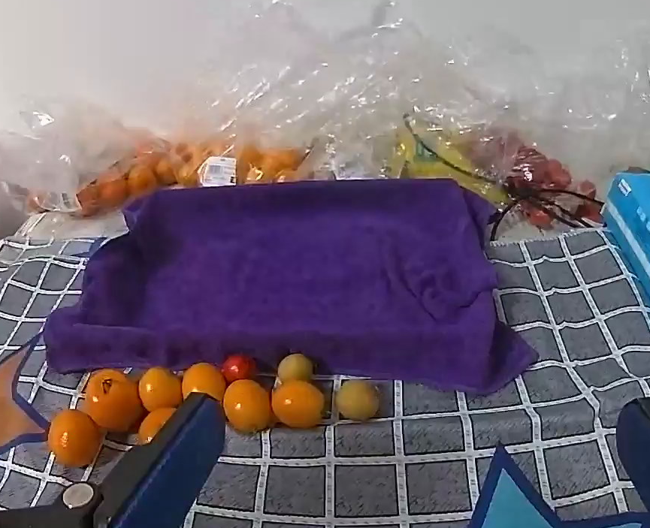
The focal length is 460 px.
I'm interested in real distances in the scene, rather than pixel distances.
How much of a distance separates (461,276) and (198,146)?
0.37m

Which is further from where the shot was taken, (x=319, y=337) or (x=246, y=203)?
(x=246, y=203)

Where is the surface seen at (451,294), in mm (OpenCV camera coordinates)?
(99, 24, 355)

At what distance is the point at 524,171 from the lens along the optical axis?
0.45 meters

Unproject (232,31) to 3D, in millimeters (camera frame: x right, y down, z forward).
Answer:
(-127, -286, 522)

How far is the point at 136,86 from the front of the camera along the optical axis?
578 mm

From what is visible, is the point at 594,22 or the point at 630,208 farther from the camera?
the point at 594,22

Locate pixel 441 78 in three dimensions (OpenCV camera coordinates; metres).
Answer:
(0.117, -0.198, 0.452)

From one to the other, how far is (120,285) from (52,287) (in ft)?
0.39

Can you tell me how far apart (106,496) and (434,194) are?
0.42m

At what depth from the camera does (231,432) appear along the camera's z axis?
29.3 cm

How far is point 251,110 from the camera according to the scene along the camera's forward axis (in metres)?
0.52

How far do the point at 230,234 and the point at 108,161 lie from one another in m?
0.18

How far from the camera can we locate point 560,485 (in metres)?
0.23

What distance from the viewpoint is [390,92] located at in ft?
1.57

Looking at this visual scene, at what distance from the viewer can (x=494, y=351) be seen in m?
0.31

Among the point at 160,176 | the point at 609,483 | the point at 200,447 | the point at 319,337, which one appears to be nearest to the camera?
the point at 200,447

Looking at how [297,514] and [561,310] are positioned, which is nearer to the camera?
[297,514]

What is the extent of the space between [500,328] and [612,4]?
44.2cm

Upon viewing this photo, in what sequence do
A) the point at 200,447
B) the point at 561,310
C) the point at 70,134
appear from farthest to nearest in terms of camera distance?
the point at 70,134 > the point at 561,310 > the point at 200,447

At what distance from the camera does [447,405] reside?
28.7 centimetres

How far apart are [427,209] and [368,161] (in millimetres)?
88

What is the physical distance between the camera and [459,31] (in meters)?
0.49
